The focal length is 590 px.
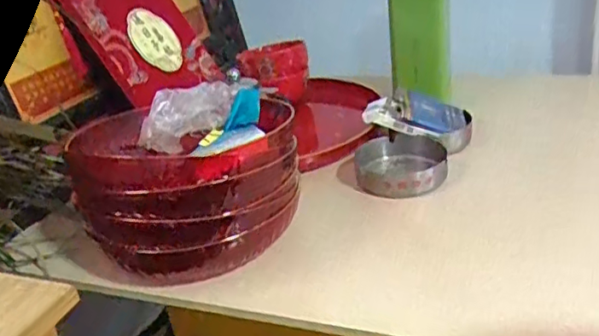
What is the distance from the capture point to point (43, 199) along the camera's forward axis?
0.608 m

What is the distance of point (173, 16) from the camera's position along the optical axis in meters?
0.821

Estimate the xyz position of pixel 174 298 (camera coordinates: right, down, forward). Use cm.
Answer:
(-10.7, 11.1, 50.2)

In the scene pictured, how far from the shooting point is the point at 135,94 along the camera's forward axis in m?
0.723

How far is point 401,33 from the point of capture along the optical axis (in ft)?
2.476

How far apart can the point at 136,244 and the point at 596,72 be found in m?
0.713

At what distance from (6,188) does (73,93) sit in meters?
0.167

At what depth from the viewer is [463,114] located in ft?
2.352

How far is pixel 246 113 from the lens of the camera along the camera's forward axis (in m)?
0.600

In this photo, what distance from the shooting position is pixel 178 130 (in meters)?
0.546

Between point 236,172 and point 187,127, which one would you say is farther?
point 187,127

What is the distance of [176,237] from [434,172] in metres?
0.273

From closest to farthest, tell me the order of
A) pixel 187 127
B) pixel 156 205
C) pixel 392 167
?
pixel 156 205 < pixel 187 127 < pixel 392 167

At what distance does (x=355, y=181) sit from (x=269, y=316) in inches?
8.40

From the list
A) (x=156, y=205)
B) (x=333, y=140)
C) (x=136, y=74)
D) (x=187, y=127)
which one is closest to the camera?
(x=156, y=205)

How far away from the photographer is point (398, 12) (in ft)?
2.350

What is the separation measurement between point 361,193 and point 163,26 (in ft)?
1.260

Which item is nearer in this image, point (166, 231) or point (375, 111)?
point (166, 231)

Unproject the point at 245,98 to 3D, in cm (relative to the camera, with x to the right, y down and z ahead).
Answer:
(-5.6, -7.2, 60.7)

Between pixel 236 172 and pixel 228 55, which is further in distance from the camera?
pixel 228 55

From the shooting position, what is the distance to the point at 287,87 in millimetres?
901

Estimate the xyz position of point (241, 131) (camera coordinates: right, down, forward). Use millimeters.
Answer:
(-56, -35, 570)

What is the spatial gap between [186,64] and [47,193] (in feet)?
0.956
